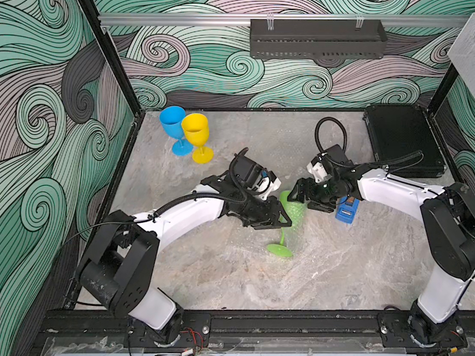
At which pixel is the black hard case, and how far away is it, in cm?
(415, 150), 63.4 cm
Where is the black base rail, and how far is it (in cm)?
(296, 323), 76.4 cm
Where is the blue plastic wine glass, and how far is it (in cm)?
(173, 117), 101.7 cm
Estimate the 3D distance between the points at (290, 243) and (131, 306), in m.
0.456
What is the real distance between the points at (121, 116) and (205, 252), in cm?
62.9
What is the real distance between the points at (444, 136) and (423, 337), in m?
0.787
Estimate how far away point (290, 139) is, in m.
1.138
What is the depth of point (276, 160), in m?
1.075
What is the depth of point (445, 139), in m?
1.202
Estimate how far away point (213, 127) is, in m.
1.196
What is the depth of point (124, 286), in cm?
43.0
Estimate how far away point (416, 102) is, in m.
1.267
